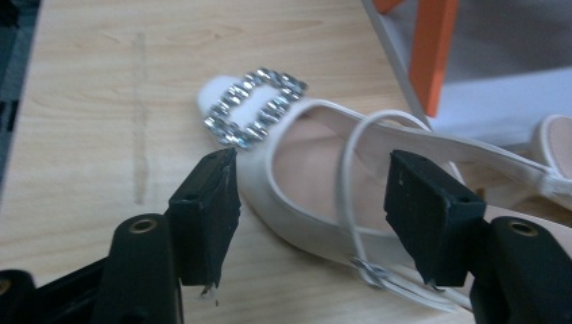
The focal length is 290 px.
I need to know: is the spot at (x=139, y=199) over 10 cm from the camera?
Yes

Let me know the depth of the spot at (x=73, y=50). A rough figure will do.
~23 cm

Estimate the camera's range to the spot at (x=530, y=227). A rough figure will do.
~7 cm

